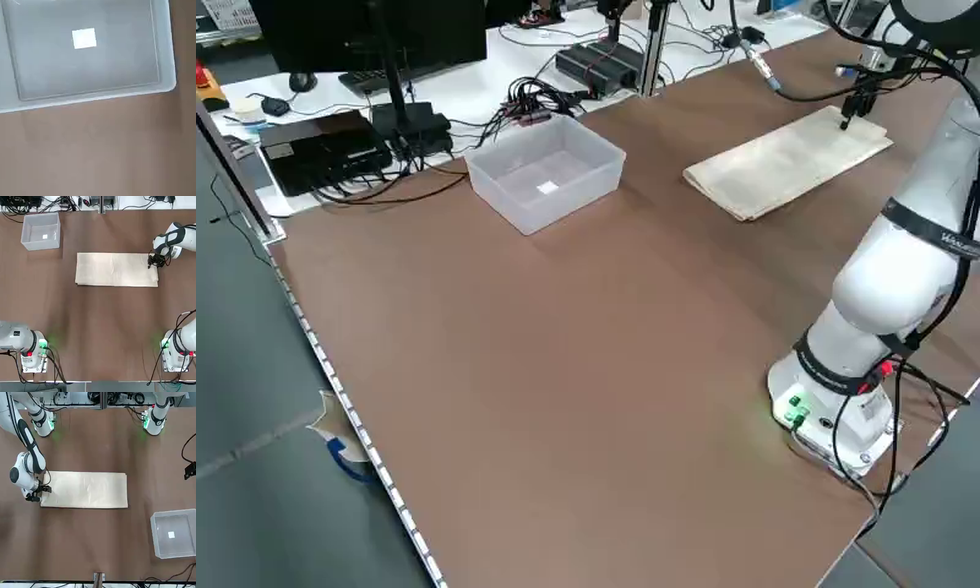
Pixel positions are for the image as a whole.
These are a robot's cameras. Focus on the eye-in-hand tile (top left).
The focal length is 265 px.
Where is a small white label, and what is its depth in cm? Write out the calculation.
Location: (84, 38)
Endpoints: (72, 40), (95, 36)
Size in the image = √((95 - 72)² + (40 - 36)²) = 23 px
Actual size ≈ 4.7 cm
Distance from the camera = focal length · actual size / size in the image = 265 · 4.7 / 23 = 54.2 cm
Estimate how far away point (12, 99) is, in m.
0.524
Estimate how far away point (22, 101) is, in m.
0.549
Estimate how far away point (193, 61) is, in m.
0.537
